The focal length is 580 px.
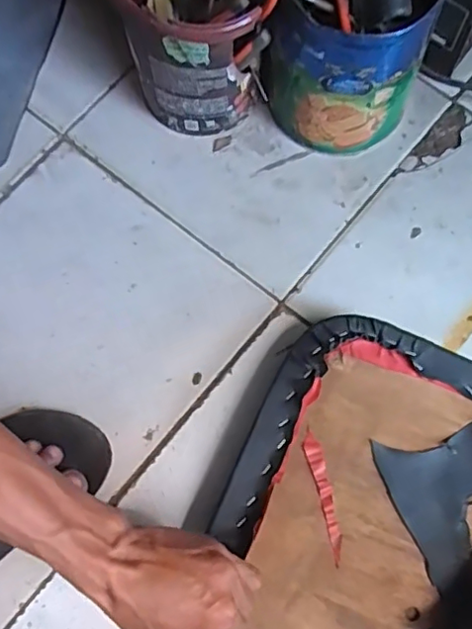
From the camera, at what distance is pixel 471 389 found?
0.530 m

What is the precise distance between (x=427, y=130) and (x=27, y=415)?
50.8 centimetres

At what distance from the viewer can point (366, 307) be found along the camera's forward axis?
0.580 m

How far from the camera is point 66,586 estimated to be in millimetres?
501

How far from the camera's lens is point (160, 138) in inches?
25.67

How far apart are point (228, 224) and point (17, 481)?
35.5cm

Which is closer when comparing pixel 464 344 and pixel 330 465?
pixel 330 465

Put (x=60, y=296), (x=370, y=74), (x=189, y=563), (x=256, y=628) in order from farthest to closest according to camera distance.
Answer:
(x=60, y=296), (x=370, y=74), (x=256, y=628), (x=189, y=563)

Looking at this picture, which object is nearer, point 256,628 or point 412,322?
point 256,628

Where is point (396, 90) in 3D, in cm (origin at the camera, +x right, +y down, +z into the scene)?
(15.3, -21.0, 58.6)

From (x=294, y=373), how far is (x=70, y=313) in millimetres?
236

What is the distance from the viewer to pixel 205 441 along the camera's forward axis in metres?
0.541

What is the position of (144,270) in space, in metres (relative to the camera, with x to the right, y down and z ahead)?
(-0.092, -0.042, 0.604)

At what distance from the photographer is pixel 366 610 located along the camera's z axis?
1.536ft

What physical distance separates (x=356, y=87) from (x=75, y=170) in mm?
299

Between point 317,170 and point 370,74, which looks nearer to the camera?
point 370,74

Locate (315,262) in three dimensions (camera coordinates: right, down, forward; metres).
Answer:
(0.080, -0.050, 0.602)

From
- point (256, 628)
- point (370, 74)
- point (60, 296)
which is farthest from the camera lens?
point (60, 296)

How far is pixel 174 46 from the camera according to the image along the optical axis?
543 millimetres

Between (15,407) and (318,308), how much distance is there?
0.309m

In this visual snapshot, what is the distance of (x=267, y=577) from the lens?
0.470 m

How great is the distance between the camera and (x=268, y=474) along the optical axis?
49.6cm

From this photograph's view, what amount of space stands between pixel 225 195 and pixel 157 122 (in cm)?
10.9
